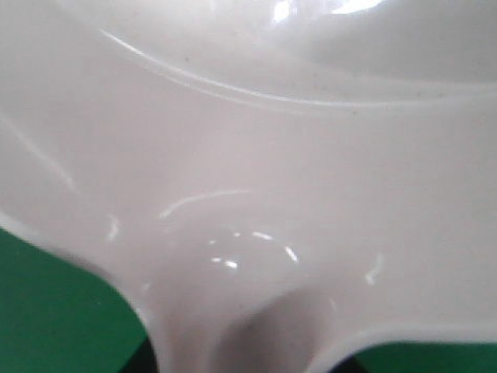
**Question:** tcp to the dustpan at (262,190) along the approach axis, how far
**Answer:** Looks like 0.013 m.

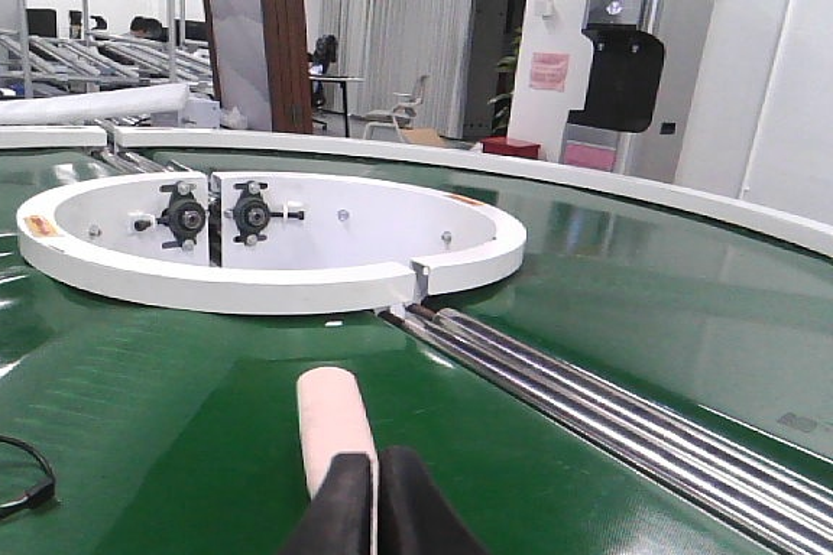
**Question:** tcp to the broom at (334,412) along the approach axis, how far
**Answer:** Looks like 0.256 m.

